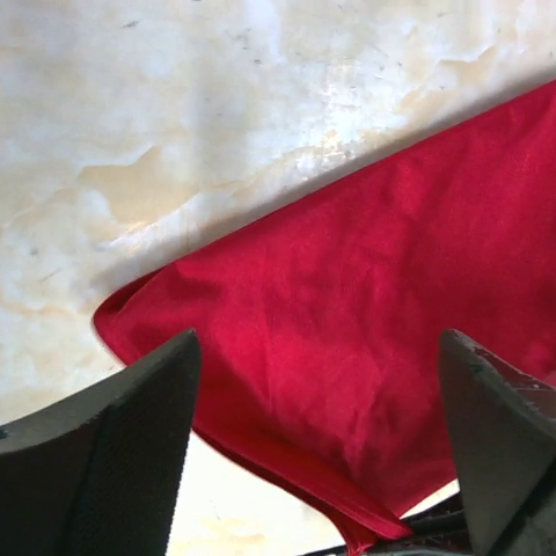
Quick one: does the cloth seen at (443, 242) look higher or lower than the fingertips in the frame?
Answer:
higher
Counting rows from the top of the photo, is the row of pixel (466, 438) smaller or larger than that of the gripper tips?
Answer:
larger
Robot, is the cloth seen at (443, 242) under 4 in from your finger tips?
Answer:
no
